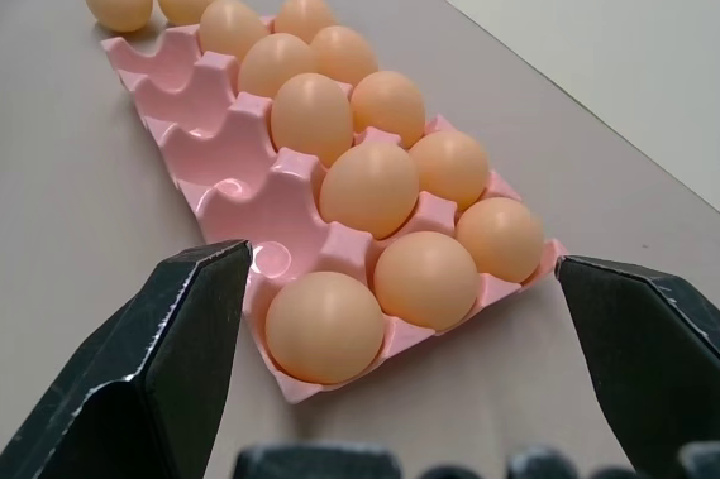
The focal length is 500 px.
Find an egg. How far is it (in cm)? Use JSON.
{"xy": [306, 343], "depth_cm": 16.1}
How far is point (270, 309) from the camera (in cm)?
17.5
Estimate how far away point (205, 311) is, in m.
0.074
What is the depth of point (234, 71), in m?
0.268
